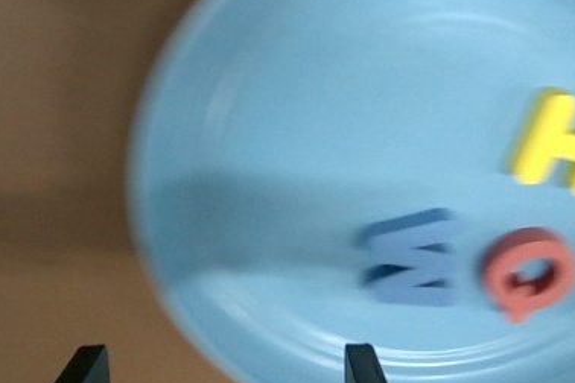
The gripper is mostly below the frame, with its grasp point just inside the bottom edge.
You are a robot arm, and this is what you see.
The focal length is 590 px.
In my own camera frame, to point at the blue plate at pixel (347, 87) I have to go up.
The TCP must translate sideways to align with the blue plate, by four centimetres right.
Measured along the approach axis, the fingertips are short of the blue plate by three centimetres.
